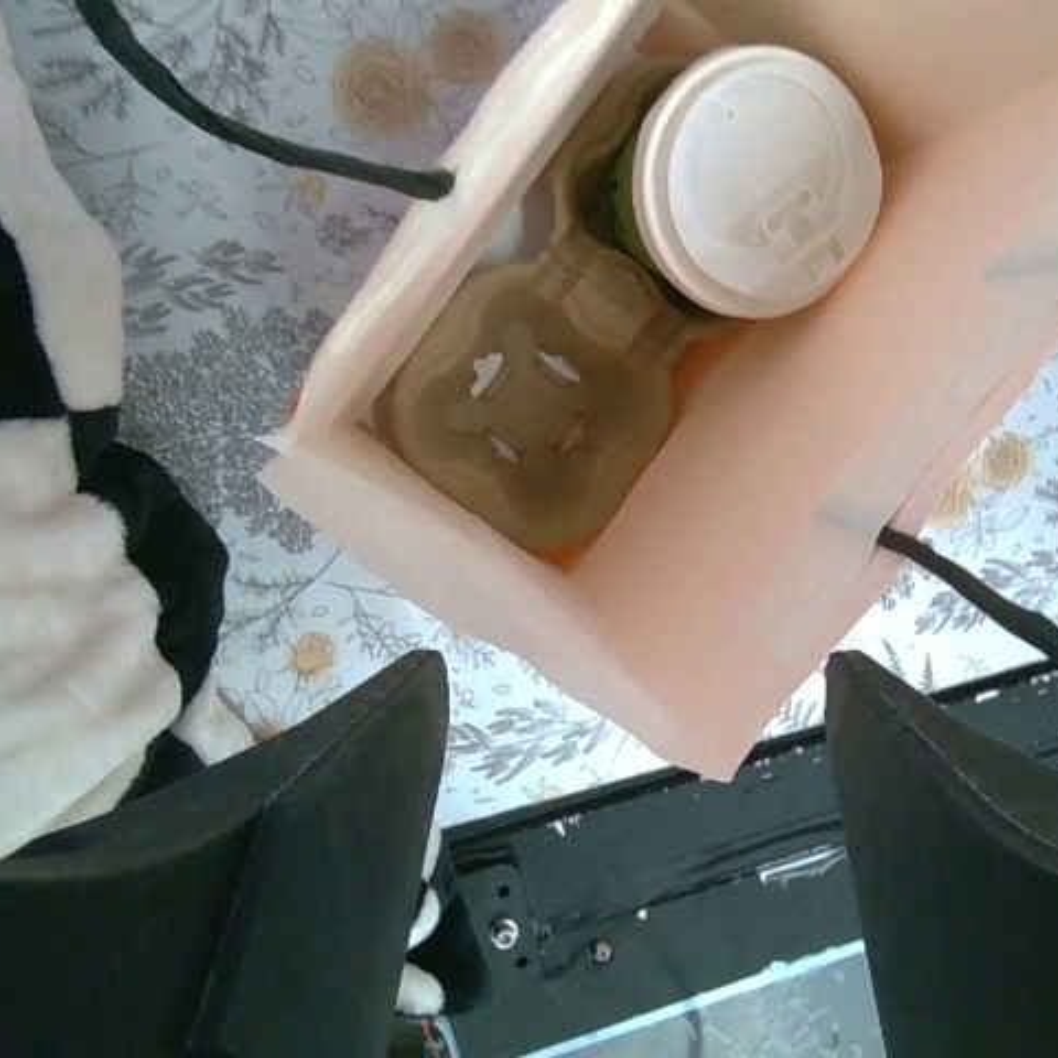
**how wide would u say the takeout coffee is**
about 8.7 centimetres

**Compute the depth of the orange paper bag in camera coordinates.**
about 26.0 centimetres

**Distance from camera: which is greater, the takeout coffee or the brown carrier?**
the brown carrier

